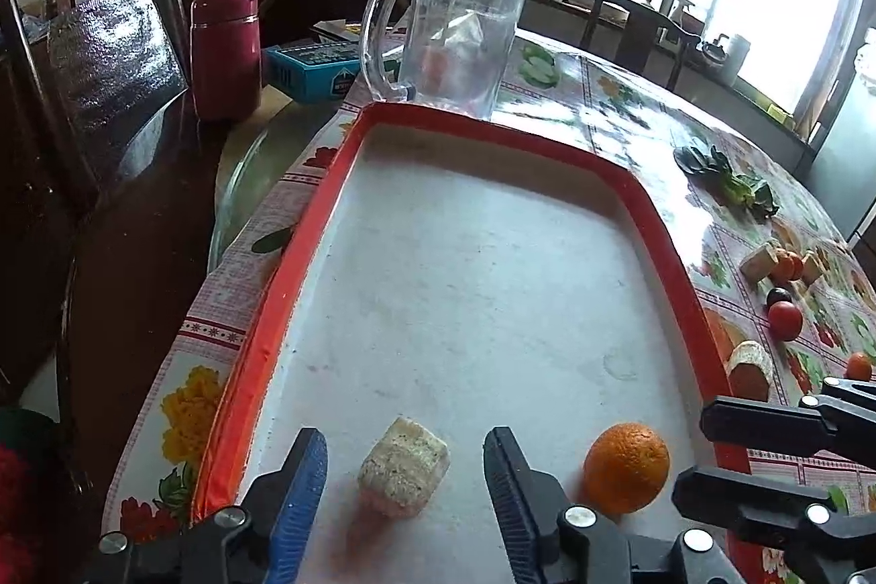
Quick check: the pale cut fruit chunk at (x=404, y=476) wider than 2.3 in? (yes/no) No
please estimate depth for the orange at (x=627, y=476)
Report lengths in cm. Approximately 12.3 cm
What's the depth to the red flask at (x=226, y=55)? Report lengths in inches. Approximately 11.5 in
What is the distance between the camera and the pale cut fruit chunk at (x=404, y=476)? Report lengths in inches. Approximately 4.6 in
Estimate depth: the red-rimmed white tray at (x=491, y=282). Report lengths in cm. Approximately 20.6 cm
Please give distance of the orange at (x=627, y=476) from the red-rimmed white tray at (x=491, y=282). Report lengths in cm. Approximately 11.7 cm
